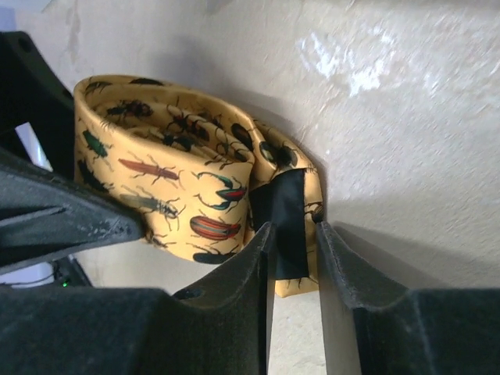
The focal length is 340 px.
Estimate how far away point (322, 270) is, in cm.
12.2
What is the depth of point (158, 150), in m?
0.14
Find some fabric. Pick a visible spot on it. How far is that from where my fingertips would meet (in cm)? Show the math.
Where the fingertips would meet: at (296, 227), depth ≈ 15.0 cm
Fabric: at (177, 154), depth ≈ 14.3 cm
Forward = object depth - fingertip depth = 14.3 - 15.0 = -0.7 cm
Right of the fingertips ≈ -5.0 cm
Down from the fingertips ≈ -3.2 cm
Distance = sqrt(forward^2 + right^2 + down^2) = sqrt((-0.7)^2 + (-5.0)^2 + (-3.2)^2) = 6.0 cm
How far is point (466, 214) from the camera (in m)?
0.11
